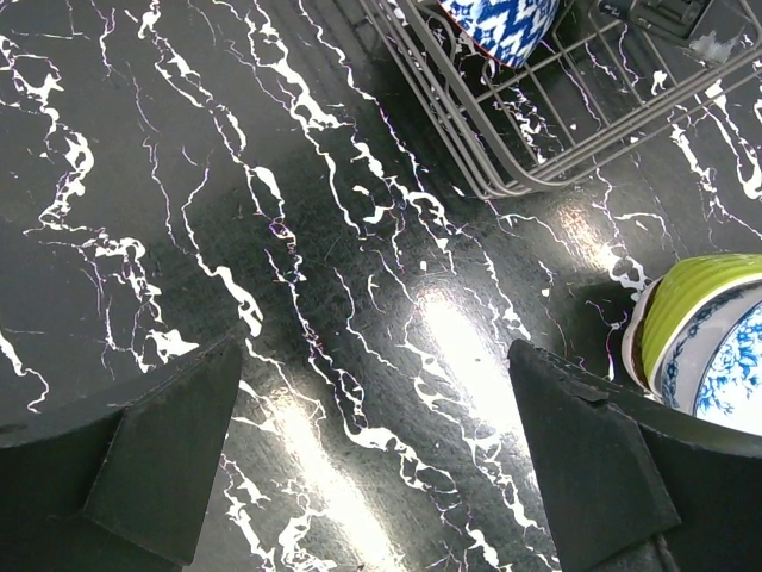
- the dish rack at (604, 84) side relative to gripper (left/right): right
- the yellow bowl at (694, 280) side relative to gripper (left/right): right
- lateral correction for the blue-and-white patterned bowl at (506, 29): right
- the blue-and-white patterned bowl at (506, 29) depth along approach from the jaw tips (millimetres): 189
